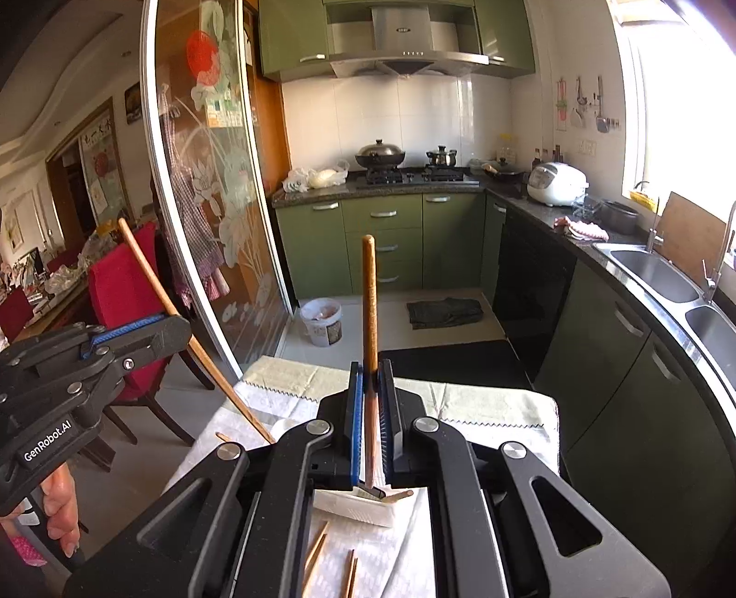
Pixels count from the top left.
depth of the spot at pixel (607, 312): 62 cm
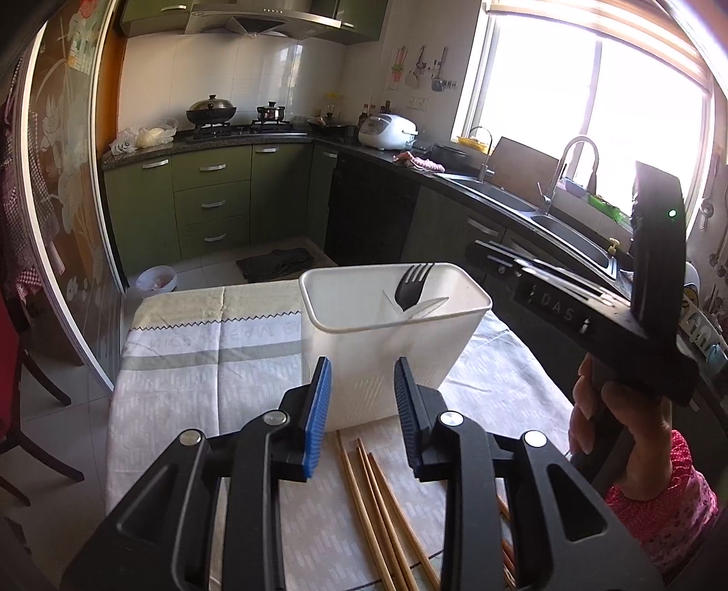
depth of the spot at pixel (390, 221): 123 cm
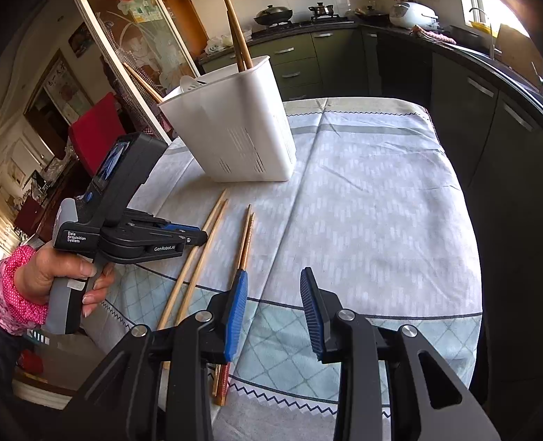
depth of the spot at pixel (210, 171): 31 cm
